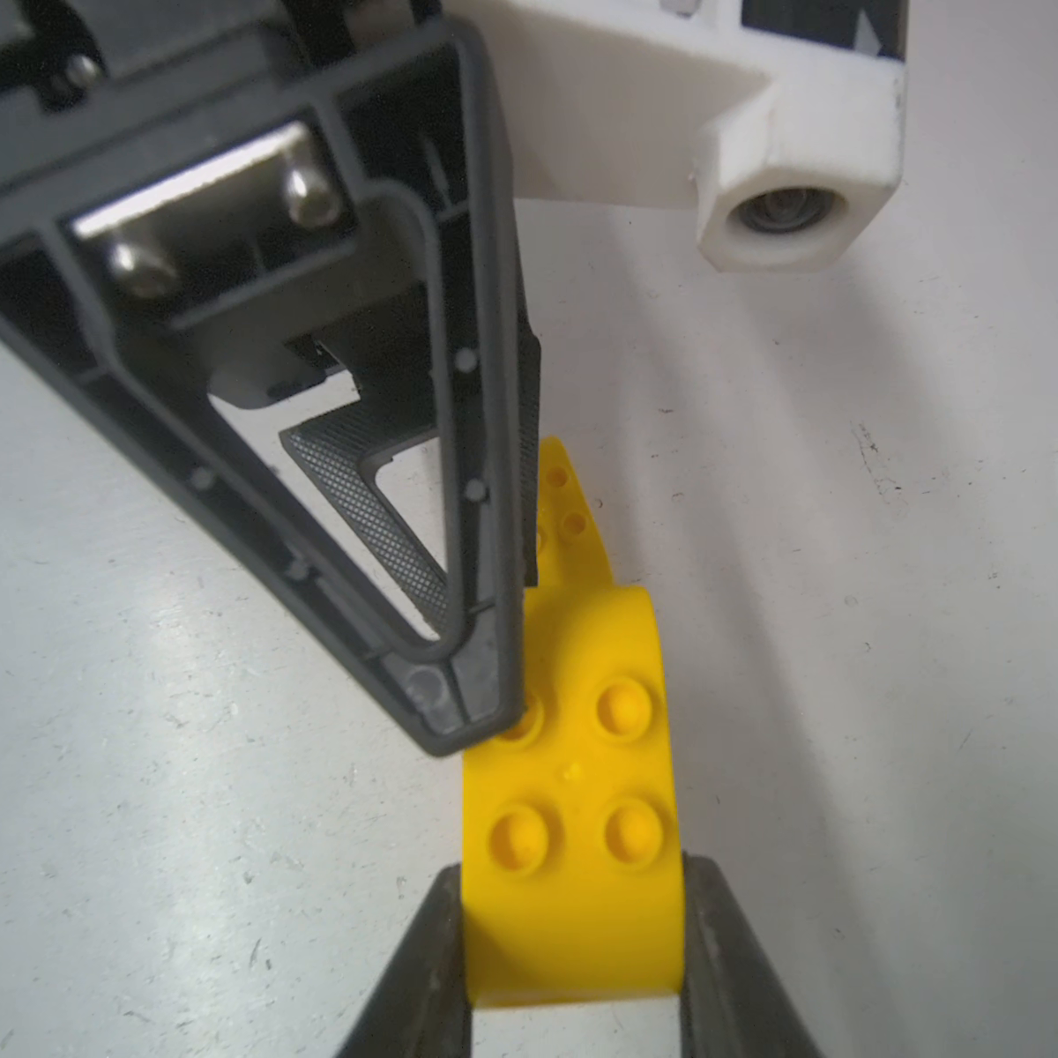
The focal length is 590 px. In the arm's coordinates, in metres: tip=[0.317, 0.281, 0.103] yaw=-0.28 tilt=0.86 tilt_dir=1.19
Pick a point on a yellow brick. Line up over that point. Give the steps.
Yellow brick: at (569, 813)
Spot straight below the gripper: (554, 888)
Gap right in the image ≈ 0.000 m
Gap up in the image ≈ 0.010 m
Image right, in the arm's axes = (cos(yaw), sin(yaw)) = (cos(-0.28), sin(-0.28)) = (0.961, -0.276)
Image up, in the arm's axes = (-sin(yaw), cos(yaw)) = (0.276, 0.961)
Move = gap right × image right + gap up × image up = 0.000 × (0.961, -0.276) + 0.010 × (0.276, 0.961) = (0.003, 0.010) m
New position = tip + move = (0.317, 0.281) + (0.003, 0.010) = (0.320, 0.291) m
Length of the move = √(0.003² + 0.010²) = 0.010 m
Lined up before moving (within 0.02 m)? 0.010 < 0.02, so yes
